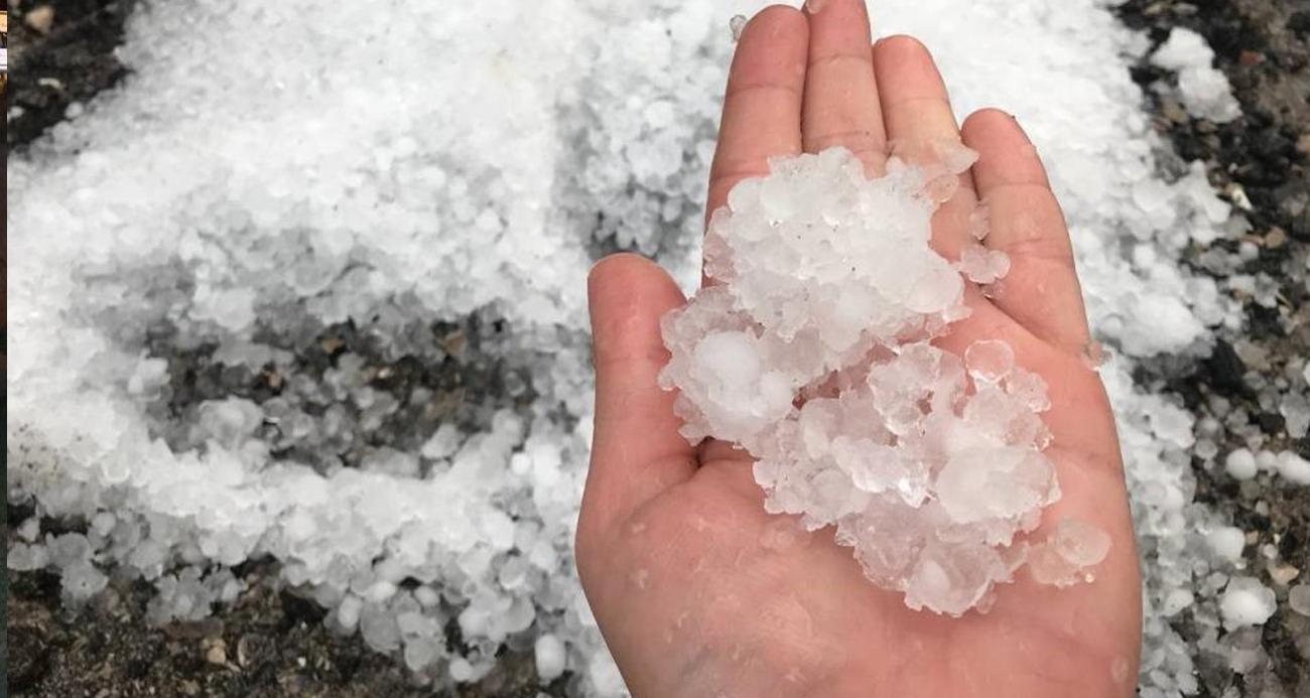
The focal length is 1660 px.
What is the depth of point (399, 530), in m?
0.401
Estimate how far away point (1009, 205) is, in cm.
36.8
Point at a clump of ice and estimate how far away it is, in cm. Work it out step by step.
Position in the image: (869, 383)
Opposite edges: (739, 186), (1007, 579)
Apparent size = √((1007 - 739)² + (579 - 186)²) = 476 px
Physical size ≈ 9.4 cm
Distance = focal length × physical size / apparent size = 1660 × 9.4 / 476 = 32.8 cm
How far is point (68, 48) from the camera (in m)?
0.466
